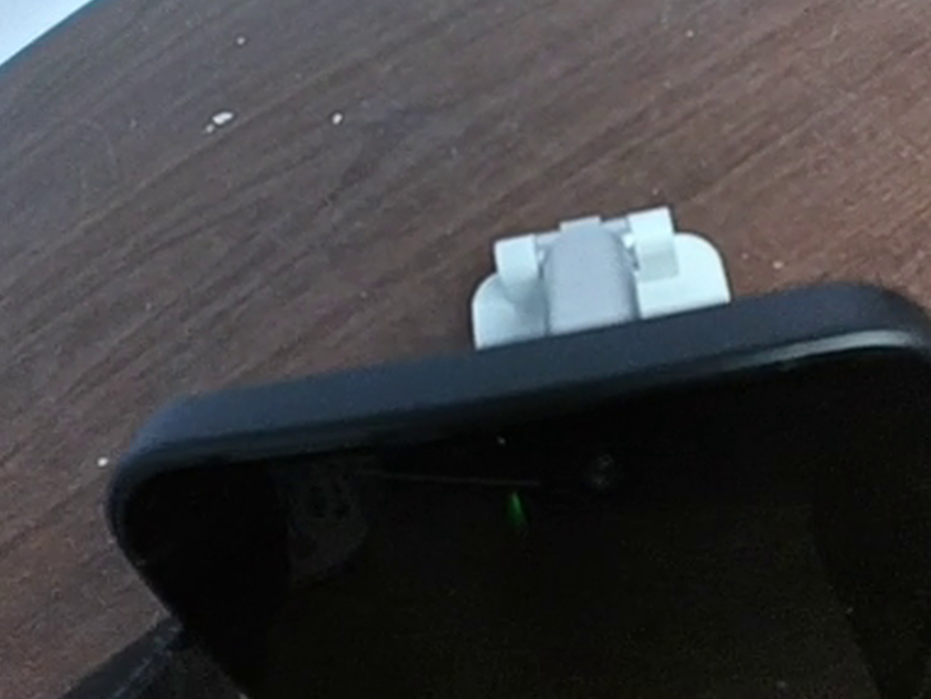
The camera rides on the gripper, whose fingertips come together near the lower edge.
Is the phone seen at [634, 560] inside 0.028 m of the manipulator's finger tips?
No
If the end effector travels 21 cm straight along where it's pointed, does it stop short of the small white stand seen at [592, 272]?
No
